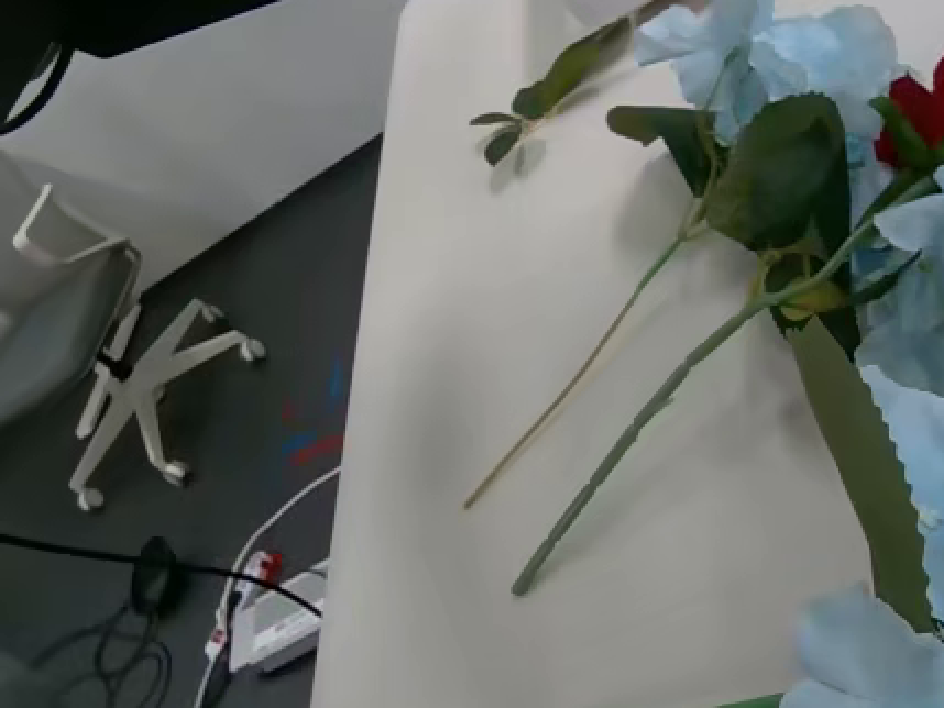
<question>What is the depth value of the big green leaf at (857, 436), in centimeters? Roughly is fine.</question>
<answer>Somewhere near 18 cm.</answer>
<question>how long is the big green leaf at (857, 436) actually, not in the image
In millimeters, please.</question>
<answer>Estimated 68 mm.</answer>
